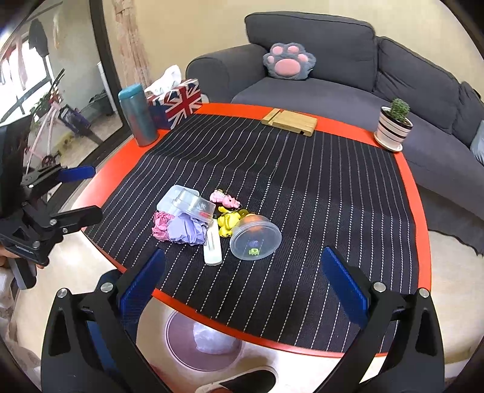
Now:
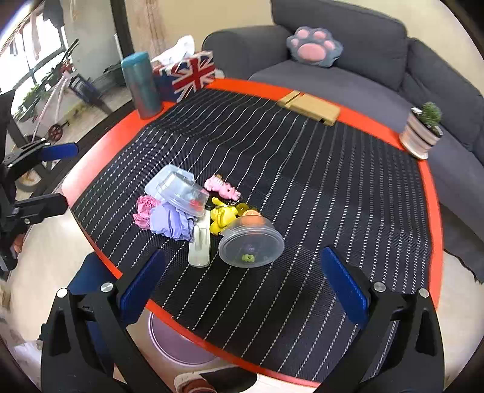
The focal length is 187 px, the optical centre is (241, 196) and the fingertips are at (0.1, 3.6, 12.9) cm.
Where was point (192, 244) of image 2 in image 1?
[206, 247]
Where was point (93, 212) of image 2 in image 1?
[109, 232]
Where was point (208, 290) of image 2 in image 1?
[224, 283]
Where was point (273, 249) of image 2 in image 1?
[273, 240]
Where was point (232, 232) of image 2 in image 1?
[239, 229]
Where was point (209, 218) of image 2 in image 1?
[217, 224]
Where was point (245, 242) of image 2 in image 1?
[250, 237]
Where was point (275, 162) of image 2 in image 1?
[265, 173]
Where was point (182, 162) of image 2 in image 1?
[186, 181]
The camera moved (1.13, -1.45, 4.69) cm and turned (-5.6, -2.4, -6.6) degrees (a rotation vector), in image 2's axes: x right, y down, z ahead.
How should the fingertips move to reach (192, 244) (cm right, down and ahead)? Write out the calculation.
Match in image 1: (206, 247)
Lens distortion: small
With the camera's turn undone = (206, 247) rotated by (5.6, 2.4, 6.6) degrees = (210, 224)
Shift in y = 224 - 244 = -20 px
Pixels from centre = 224 - 196 = 28 px
Depth = (focal length * move down - pixels from centre * move ahead) / shift = (187 * (-1.45) - 28 * 4.69) / (-20) = (-271.15 - 131.32) / (-20) = -402.47 / (-20) = 20.1 cm
Right of the camera ≈ -5.6 cm
Down from the camera ≈ 5.5 cm
Offset = (right, down, depth) - fingertips = (-5.6, 5.5, 20.1) - (0.1, 3.6, 12.9) = (-5.7, 1.9, 7.2) cm
Between the fingers? no
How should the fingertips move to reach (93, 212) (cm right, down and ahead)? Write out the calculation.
Match in image 1: (109, 232)
Lens distortion: too large to triangulate
Depth ≈ 22.8 cm
Right of the camera ≈ -23.7 cm
Down from the camera ≈ 2.7 cm
Offset = (right, down, depth) - fingertips = (-23.7, 2.7, 22.8) - (0.1, 3.6, 12.9) = (-23.8, -0.9, 9.9) cm
Between the fingers? no
